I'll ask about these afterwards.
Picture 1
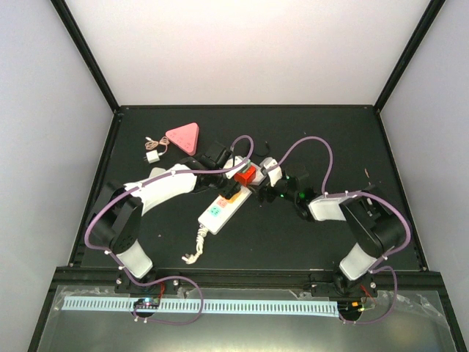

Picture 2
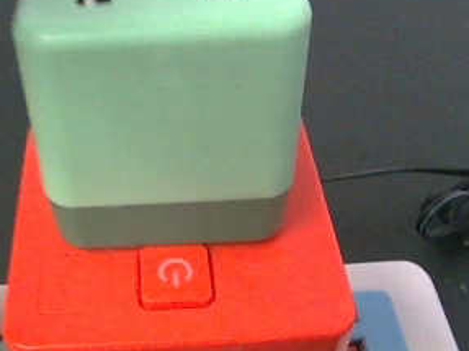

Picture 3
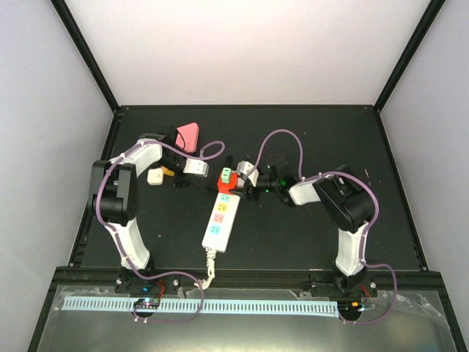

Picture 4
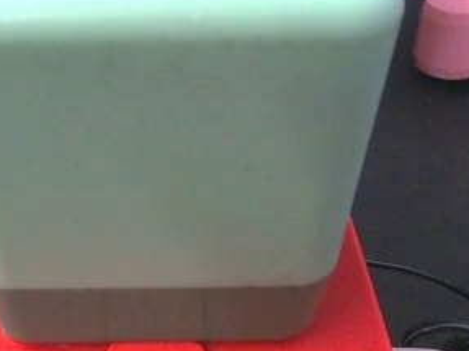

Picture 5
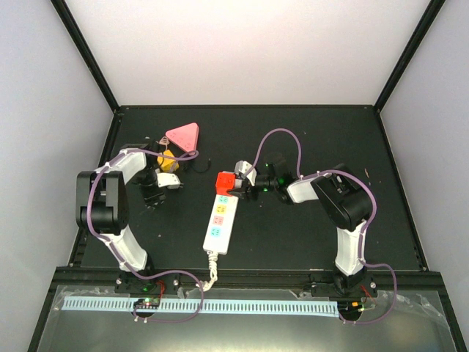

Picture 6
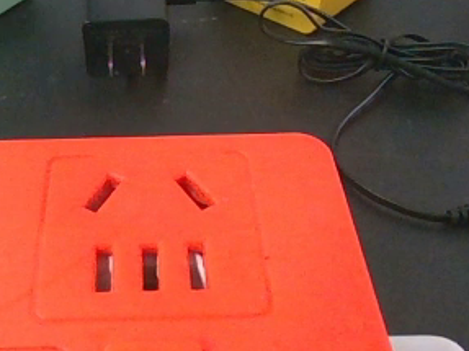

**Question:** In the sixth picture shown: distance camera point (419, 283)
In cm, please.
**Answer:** 20.3

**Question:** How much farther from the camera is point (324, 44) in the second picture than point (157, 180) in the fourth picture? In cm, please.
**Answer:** 25.6

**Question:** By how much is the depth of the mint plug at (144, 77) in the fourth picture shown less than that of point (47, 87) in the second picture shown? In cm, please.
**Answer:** 3.7

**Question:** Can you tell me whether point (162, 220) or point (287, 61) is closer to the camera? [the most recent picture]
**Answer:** point (162, 220)

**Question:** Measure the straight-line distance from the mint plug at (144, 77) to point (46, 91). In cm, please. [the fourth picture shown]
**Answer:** 0.8

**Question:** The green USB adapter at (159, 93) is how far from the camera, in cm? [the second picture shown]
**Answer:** 9.1

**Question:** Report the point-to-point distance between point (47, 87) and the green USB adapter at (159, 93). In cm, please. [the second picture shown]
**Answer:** 1.6

